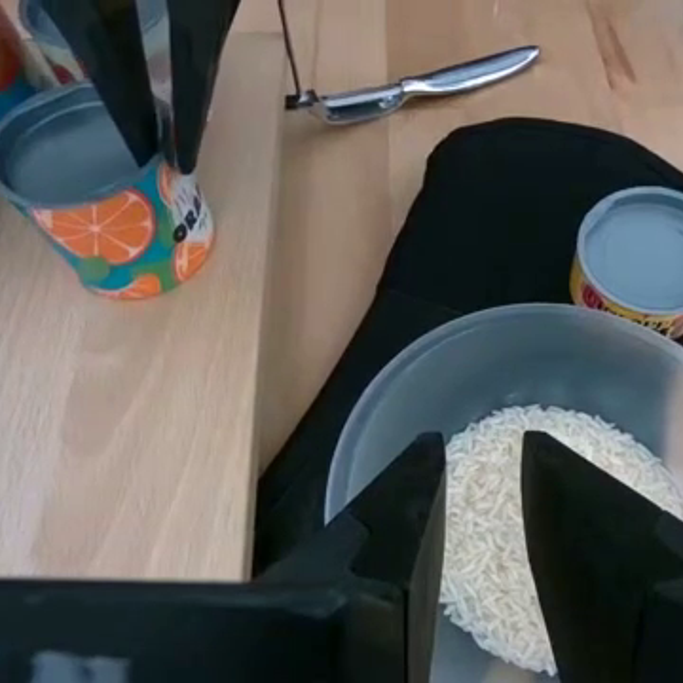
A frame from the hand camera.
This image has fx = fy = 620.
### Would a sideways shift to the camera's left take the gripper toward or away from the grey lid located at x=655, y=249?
away from

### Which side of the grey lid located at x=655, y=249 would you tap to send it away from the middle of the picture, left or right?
left

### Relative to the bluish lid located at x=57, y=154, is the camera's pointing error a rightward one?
yes

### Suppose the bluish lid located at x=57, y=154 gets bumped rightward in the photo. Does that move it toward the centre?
yes

